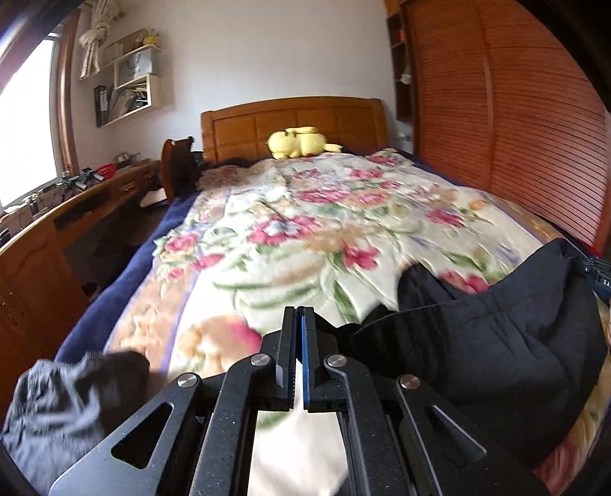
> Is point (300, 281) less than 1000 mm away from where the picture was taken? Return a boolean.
true
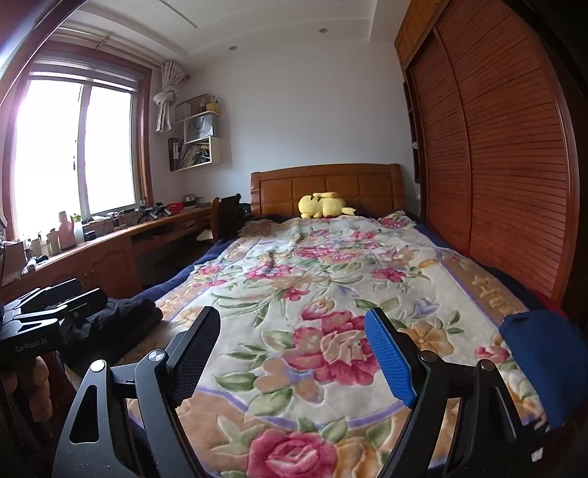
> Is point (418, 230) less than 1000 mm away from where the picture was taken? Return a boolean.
false
